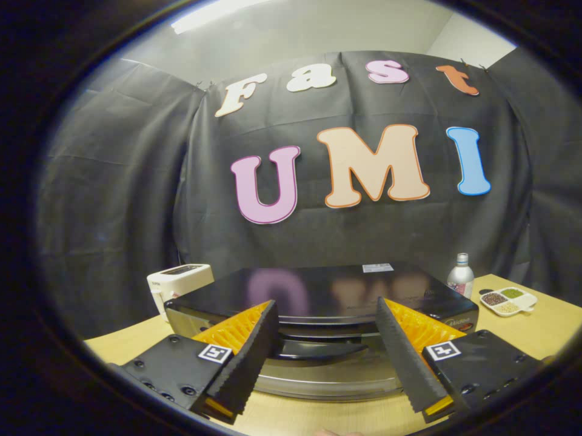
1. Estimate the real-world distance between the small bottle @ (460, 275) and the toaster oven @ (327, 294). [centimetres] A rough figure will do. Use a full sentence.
The toaster oven @ (327, 294) lies at a distance from the small bottle @ (460, 275) of about 32 centimeters.
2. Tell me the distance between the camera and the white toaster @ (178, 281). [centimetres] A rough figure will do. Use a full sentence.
The camera is separated from the white toaster @ (178, 281) by 43 centimeters.
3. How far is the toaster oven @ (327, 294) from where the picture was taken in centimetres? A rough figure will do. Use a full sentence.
The image puts the toaster oven @ (327, 294) at a depth of 22 centimeters.
